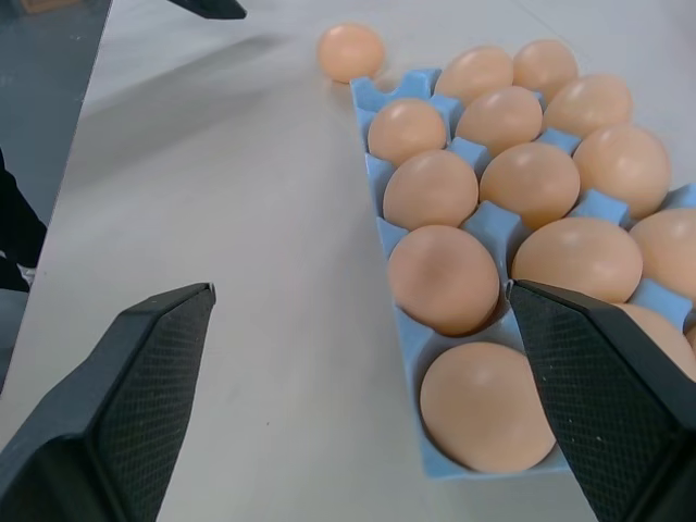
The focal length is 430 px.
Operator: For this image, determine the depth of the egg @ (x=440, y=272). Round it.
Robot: About 15 cm
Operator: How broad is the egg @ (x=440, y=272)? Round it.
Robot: About 4 cm
